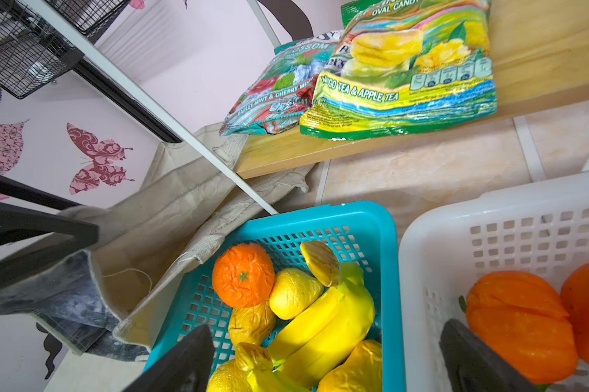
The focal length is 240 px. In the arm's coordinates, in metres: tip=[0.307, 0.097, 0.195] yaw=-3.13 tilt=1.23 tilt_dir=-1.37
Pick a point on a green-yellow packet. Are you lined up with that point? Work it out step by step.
Green-yellow packet: pixel (401, 79)
Spot straight below the gripper: (382, 363)
Offset right in the image ≈ 0.061 m
Offset up in the image ≈ 0.131 m
Image right, in the arm's axes = (cos(yaw), sin(yaw)) = (cos(-3.13), sin(-3.13)) = (-1.000, -0.012)
Image up, in the arm's axes = (-sin(yaw), cos(yaw)) = (0.012, -1.000)
Move = offset right × image right + offset up × image up = 0.061 × (-1.000, -0.012) + 0.131 × (0.012, -1.000) = (-0.059, -0.132) m
New position = tip + move = (0.307, 0.097) + (-0.059, -0.132) = (0.248, -0.035) m
Distance to move = √((-0.059)² + (-0.132)²) = 0.145 m
Lined up (within 0.02 m)? 0.145 ≥ 0.02, so no
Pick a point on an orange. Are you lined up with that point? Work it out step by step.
Orange: pixel (243, 275)
Spot straight below the gripper: (382, 363)
Offset right in the image ≈ -0.137 m
Offset up in the image ≈ 0.083 m
Image right, in the arm's axes = (cos(yaw), sin(yaw)) = (cos(-3.13), sin(-3.13)) = (-1.000, -0.012)
Image up, in the arm's axes = (-sin(yaw), cos(yaw)) = (0.012, -1.000)
Move = offset right × image right + offset up × image up = -0.137 × (-1.000, -0.012) + 0.083 × (0.012, -1.000) = (0.138, -0.081) m
New position = tip + move = (0.307, 0.097) + (0.138, -0.081) = (0.445, 0.016) m
Distance to move = √(0.138² + (-0.081)²) = 0.160 m
Lined up (within 0.02 m)? 0.160 ≥ 0.02, so no
